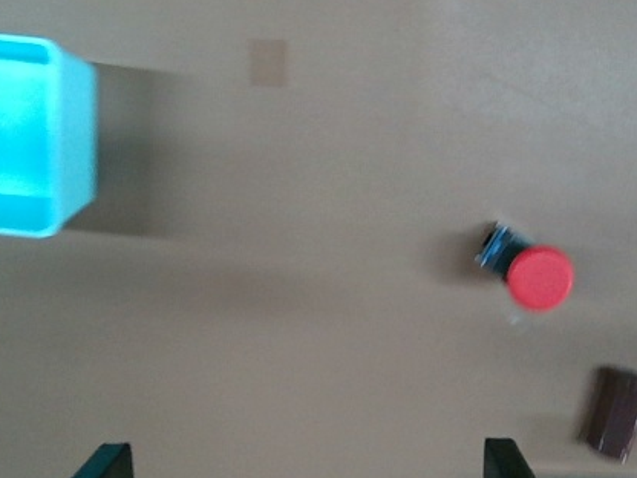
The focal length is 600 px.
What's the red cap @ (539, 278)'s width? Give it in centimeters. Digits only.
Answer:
3.9
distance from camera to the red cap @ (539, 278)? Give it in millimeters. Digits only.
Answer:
341
